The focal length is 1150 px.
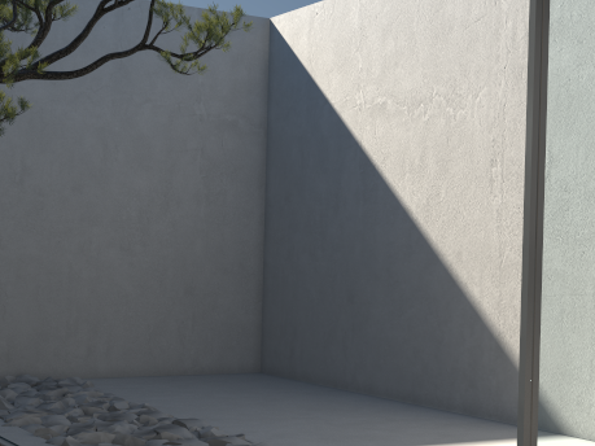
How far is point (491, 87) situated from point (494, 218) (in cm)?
76

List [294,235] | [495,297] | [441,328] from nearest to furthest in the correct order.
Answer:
[495,297], [441,328], [294,235]

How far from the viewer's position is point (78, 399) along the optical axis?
674 centimetres

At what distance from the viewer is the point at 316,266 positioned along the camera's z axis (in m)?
8.24

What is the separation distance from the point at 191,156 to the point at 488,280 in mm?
2882

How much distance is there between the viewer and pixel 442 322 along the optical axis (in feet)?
22.9

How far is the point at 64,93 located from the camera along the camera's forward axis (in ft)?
26.7

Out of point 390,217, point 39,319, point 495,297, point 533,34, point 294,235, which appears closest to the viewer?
point 533,34

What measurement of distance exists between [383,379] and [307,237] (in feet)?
4.46

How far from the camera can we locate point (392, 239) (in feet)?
24.5

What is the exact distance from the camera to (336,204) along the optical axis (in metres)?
8.05

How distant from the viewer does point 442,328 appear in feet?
22.8

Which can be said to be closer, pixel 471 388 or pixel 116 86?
pixel 471 388

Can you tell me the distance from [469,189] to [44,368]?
3281 millimetres

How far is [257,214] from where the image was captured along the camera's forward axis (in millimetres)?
8900

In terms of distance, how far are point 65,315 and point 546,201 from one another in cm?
596

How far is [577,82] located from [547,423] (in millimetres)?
788

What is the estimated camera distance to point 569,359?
8.65 ft

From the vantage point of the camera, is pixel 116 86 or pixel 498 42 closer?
pixel 498 42

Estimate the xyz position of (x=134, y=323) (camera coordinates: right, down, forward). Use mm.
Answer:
(-1193, 735, 8367)

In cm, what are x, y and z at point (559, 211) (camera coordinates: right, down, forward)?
(60, -2, 262)

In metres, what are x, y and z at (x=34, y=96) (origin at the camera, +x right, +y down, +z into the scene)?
(-1.82, -0.87, 8.01)

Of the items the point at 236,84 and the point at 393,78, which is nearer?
the point at 393,78
